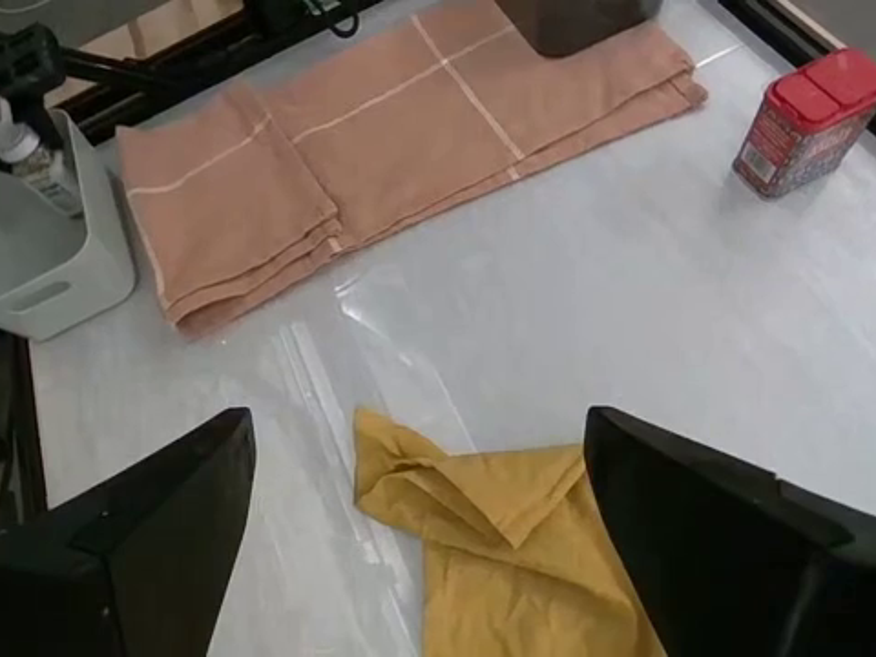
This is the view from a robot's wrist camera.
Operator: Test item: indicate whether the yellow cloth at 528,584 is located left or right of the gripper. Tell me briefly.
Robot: To line up with the yellow cloth at 528,584, the gripper must shift right.
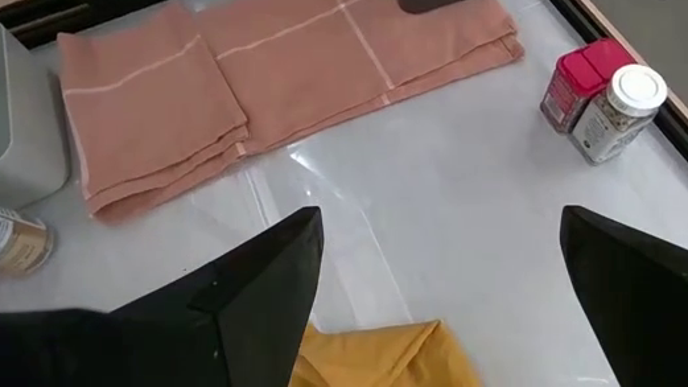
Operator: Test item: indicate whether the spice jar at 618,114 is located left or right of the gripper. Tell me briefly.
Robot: To line up with the spice jar at 618,114, the gripper must shift right.
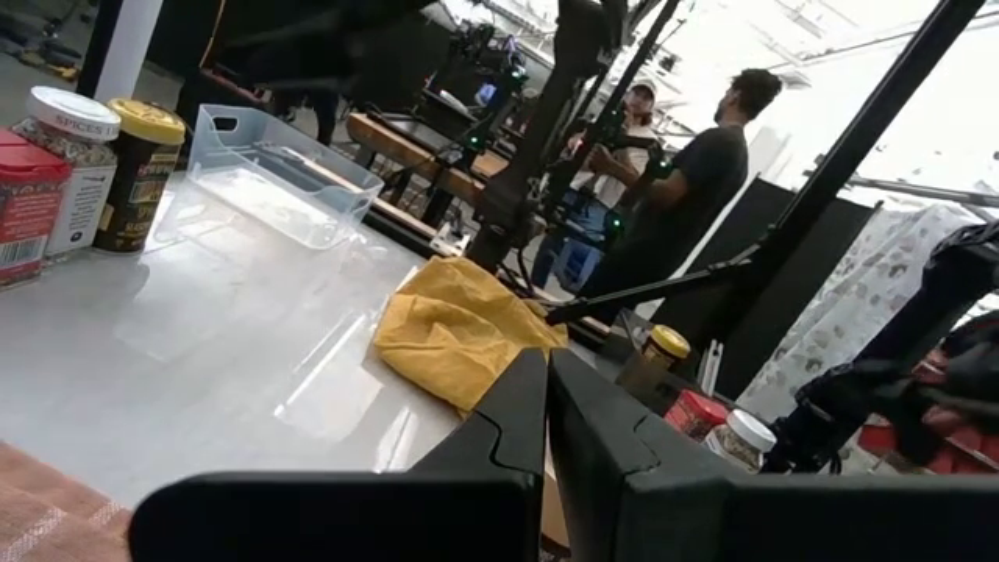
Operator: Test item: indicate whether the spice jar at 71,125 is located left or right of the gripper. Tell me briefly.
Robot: To line up with the spice jar at 71,125, the gripper must shift left.
